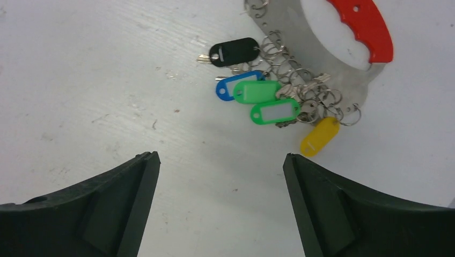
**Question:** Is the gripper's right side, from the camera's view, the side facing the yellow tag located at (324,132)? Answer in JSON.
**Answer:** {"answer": "yes"}

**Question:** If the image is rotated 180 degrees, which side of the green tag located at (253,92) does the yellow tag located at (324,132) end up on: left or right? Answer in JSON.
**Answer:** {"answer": "left"}

